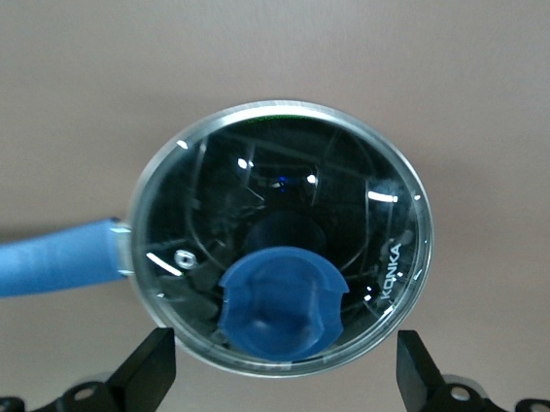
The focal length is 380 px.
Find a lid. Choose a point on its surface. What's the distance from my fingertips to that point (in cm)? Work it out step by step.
Where the fingertips would meet: at (287, 337), depth: about 16.4 cm
Lid: at (265, 178), depth: about 20.9 cm
Ahead = object depth - fingertip depth = 20.9 - 16.4 = 4.5 cm
Right of the fingertips: about -1.5 cm
Down from the fingertips: about -7.1 cm
Total distance = sqrt(ahead^2 + right^2 + down^2) = sqrt(4.5^2 + (-1.5)^2 + (-7.1)^2) = 8.5 cm
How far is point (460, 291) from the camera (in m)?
0.333
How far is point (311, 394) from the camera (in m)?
0.358
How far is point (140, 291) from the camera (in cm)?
21.3
